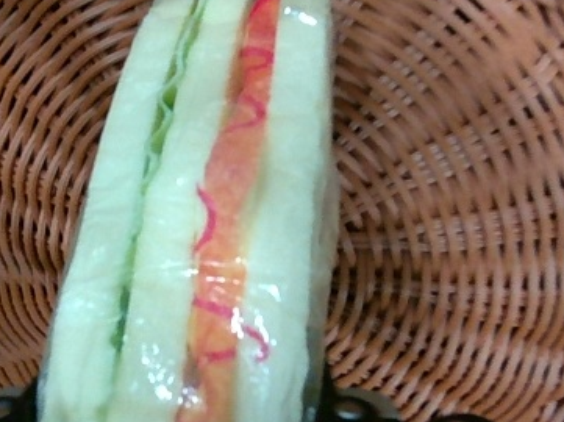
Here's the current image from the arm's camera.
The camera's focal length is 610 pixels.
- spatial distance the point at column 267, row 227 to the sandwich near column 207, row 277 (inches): 0.6
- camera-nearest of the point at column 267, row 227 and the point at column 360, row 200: point at column 267, row 227
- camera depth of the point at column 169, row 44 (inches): 5.2
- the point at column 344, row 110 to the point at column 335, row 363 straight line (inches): 3.3
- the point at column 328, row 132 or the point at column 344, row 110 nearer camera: point at column 328, row 132
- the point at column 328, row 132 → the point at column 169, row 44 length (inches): 1.6
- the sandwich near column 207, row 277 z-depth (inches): 4.2
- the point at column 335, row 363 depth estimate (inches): 7.9
